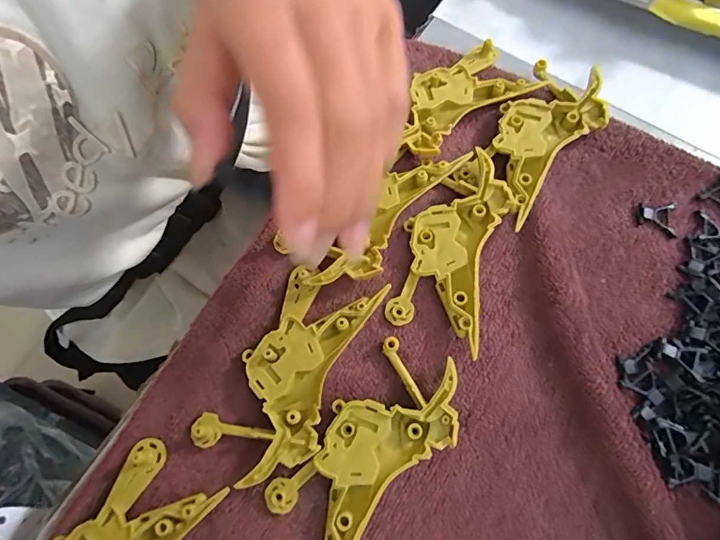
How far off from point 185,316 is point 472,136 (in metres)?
0.261

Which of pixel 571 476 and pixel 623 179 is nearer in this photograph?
pixel 571 476

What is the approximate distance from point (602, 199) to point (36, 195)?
28.3 centimetres

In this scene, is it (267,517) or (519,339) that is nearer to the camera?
(267,517)

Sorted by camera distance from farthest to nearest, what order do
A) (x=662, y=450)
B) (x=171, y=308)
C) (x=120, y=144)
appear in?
(x=171, y=308) > (x=120, y=144) > (x=662, y=450)

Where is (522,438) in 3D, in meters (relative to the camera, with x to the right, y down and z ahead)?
(0.076, 0.078, 0.196)

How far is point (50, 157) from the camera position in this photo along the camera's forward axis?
7.98 inches

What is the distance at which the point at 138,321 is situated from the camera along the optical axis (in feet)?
1.145

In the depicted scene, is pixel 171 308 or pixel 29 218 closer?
pixel 29 218

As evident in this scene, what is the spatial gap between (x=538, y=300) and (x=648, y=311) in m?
0.057

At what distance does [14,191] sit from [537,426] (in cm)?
25.7

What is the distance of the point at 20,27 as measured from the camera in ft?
0.560

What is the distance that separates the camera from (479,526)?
187 millimetres

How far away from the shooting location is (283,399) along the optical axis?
0.202m

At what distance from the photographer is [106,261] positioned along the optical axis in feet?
0.897

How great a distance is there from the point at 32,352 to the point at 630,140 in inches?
45.14

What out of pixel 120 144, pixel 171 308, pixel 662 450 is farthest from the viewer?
pixel 171 308

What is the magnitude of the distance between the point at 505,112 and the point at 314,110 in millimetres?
152

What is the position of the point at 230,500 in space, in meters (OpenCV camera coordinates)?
(-0.058, 0.104, 0.193)

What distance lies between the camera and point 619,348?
20.8cm

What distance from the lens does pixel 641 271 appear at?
8.69 inches

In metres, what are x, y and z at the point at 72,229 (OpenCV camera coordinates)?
(-0.157, -0.022, 0.238)

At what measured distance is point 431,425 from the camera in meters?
0.195
